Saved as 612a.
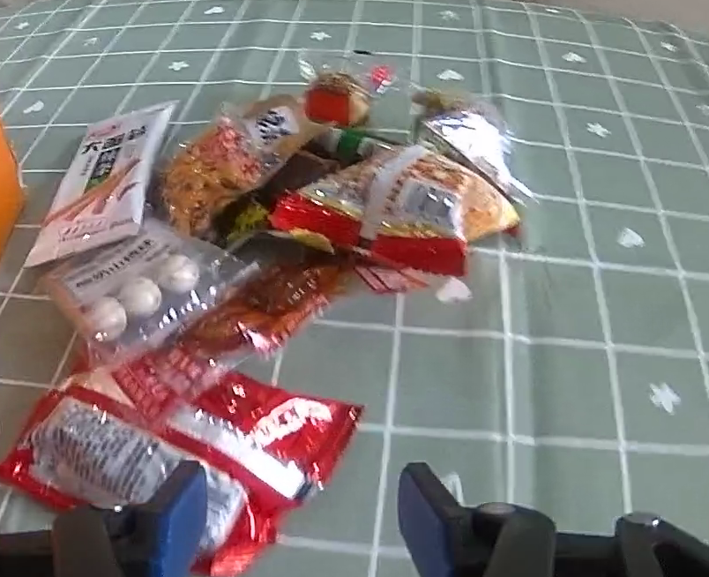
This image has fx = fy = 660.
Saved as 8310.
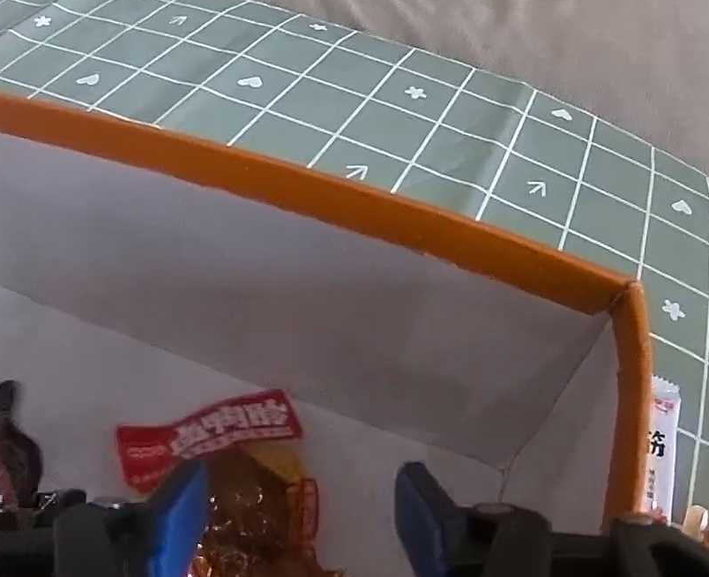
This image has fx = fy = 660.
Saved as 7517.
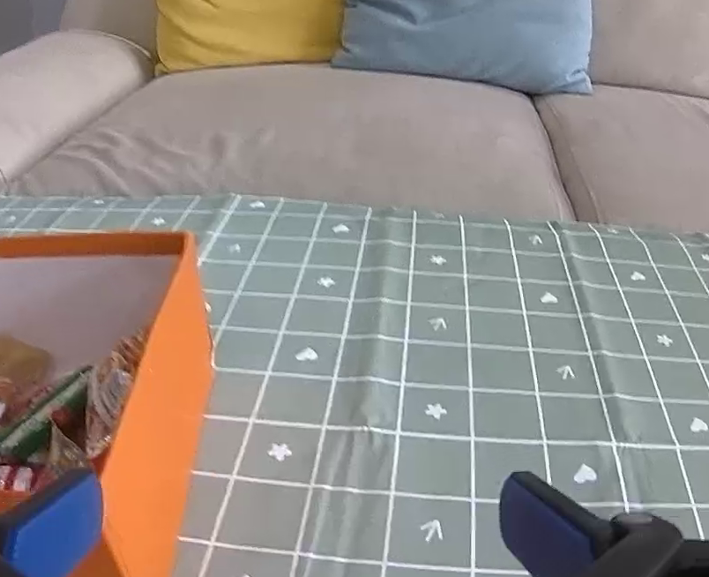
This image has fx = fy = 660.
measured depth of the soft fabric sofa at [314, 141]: 32.1 inches
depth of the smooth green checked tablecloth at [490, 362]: 18.6 inches
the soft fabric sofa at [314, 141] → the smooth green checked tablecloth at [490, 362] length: 17.5 inches
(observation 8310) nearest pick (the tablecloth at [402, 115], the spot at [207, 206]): The spot at [207, 206]
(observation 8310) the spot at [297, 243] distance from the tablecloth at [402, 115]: 9.2 inches
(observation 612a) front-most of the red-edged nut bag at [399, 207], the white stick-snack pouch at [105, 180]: The red-edged nut bag
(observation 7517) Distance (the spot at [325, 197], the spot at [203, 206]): 5.2 inches
